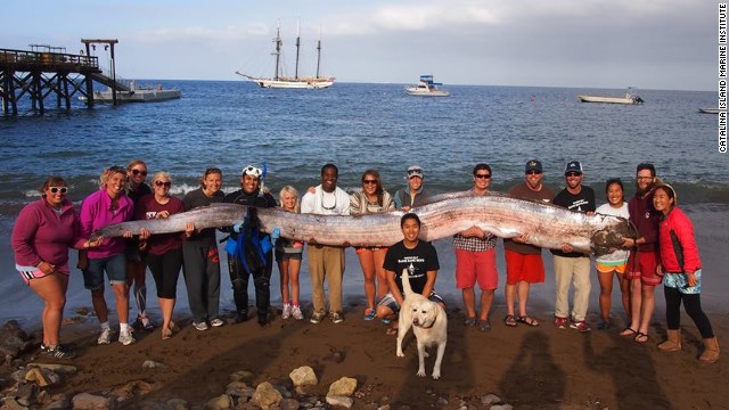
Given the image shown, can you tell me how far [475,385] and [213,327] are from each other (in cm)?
329

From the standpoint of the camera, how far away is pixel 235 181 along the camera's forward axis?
1939 cm

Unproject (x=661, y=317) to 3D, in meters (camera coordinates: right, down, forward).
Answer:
(3.94, 1.49, 7.43)

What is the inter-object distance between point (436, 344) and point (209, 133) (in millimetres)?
32034

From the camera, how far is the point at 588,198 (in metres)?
6.71

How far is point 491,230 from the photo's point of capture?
659 centimetres

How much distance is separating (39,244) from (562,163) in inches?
919

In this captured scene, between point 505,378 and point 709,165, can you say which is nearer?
point 505,378

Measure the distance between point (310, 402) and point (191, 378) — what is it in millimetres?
1308

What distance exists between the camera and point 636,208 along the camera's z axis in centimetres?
646

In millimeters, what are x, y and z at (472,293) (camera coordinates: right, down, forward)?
(1333, 1093, 6934)

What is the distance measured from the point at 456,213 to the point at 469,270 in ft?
2.38

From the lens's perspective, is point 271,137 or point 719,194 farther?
point 271,137

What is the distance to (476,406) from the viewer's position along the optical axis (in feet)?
16.4

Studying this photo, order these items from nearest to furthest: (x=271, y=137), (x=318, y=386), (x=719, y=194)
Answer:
(x=318, y=386) → (x=719, y=194) → (x=271, y=137)

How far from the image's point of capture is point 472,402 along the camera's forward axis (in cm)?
505

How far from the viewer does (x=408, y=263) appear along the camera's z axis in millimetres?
6148

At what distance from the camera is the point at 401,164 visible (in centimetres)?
2433

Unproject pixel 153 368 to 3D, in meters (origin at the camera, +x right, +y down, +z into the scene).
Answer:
(-2.16, 1.67, 5.72)

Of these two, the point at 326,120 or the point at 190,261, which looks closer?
the point at 190,261

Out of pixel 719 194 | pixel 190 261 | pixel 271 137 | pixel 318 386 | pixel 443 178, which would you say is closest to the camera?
pixel 318 386

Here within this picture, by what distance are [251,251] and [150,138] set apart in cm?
2801

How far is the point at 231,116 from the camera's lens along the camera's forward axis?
51.2 meters
